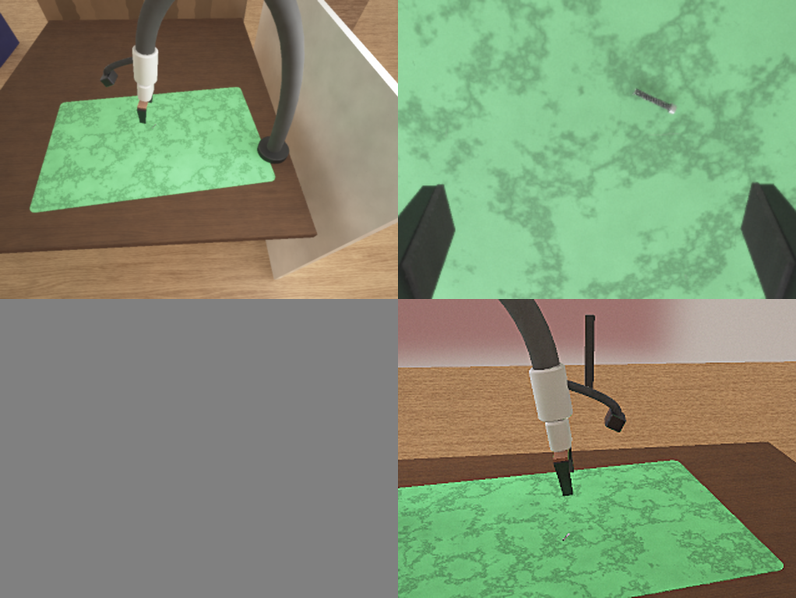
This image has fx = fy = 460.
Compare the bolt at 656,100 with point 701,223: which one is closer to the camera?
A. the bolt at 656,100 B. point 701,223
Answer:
A
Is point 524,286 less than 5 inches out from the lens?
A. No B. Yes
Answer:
A
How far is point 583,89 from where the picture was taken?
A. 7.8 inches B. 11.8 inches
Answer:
A
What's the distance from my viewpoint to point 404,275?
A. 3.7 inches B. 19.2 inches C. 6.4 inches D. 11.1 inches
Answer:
A
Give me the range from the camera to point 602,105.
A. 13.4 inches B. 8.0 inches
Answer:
B
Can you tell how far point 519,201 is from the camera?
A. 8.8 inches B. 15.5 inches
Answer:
A
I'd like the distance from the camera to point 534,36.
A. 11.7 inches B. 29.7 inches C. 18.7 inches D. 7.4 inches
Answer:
D
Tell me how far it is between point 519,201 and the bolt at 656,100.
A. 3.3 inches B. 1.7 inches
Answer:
A
